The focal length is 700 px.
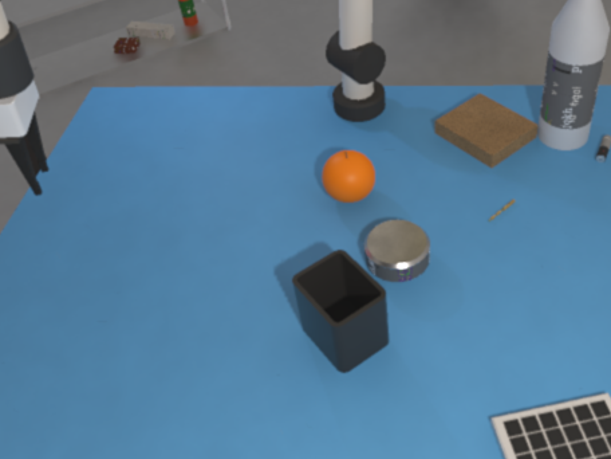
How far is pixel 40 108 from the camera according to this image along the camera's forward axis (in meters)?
2.645

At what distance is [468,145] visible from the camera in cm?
103.4

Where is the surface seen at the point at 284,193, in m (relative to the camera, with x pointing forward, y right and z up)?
(1.034, -0.030, 0.053)

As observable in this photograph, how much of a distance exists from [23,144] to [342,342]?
1.392 ft

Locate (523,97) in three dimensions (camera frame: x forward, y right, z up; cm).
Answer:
(112.7, 36.0, 21.8)

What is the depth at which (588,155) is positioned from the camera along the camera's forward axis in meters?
1.013

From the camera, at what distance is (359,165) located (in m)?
0.959

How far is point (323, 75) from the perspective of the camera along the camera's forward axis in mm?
2583

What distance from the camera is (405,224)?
0.913 metres

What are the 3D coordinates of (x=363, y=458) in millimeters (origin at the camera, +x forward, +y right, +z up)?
(739, 62, -237)

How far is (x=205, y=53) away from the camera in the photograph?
2787 millimetres

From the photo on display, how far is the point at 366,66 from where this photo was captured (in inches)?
41.81

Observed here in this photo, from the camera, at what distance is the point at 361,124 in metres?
1.128
